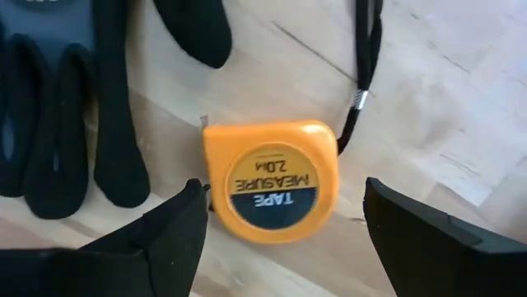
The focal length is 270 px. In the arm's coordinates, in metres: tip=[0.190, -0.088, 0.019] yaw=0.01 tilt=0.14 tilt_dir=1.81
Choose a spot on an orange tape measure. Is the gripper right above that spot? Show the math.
Orange tape measure: pixel (272, 179)
Going straight down, the gripper lands at: (288, 181)
Offset right in the picture ≈ -0.008 m
Offset up in the picture ≈ 0.000 m
Picture right, in the arm's axes = (cos(yaw), sin(yaw)) = (cos(0.01), sin(0.01)) = (1.000, 0.010)
Picture up, in the arm's axes = (-sin(yaw), cos(yaw)) = (-0.010, 1.000)
Move = offset right * picture right + offset up * picture up = -0.008 * (1.000, 0.010) + 0.000 * (-0.010, 1.000) = (-0.008, 0.000) m
Goal = tip + move = (0.190, -0.088) + (-0.008, 0.000) = (0.182, -0.088) m
Distance to move = sqrt((-0.008)^2 + 0.000^2) = 0.008 m
Lined up (within 0.02 m)? 0.008 < 0.02, so yes
